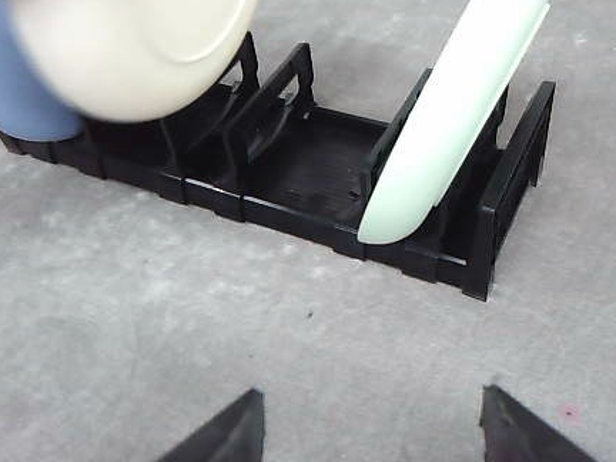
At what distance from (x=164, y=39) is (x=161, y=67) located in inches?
0.59

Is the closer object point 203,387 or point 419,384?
point 419,384

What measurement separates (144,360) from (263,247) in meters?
0.10

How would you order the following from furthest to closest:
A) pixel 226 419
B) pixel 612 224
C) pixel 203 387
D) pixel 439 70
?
1. pixel 612 224
2. pixel 203 387
3. pixel 439 70
4. pixel 226 419

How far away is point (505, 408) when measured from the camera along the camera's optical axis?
0.357 feet

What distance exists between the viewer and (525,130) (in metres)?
0.36

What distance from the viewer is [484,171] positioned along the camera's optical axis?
1.372 feet

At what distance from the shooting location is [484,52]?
0.26 metres

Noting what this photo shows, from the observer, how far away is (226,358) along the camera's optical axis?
14.85 inches

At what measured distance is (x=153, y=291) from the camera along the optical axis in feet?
1.38

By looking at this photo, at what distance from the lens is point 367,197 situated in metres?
0.36

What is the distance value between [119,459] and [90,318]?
0.10 metres

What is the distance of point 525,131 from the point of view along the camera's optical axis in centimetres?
35.9

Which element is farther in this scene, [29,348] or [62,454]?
[29,348]

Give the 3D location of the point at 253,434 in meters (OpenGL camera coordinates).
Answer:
(-0.010, -0.036, -0.113)

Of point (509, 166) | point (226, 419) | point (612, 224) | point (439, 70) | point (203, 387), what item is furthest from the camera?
point (612, 224)

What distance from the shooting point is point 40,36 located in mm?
314

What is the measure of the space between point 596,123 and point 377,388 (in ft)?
0.86

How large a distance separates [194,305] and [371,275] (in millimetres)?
111

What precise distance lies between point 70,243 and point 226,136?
0.14 m

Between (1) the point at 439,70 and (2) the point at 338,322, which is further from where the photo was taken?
(2) the point at 338,322

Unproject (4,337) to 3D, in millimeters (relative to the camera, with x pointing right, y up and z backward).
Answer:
(-183, -65, -411)

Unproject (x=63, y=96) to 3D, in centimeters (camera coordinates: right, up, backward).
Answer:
(-12.2, 6.8, -34.4)
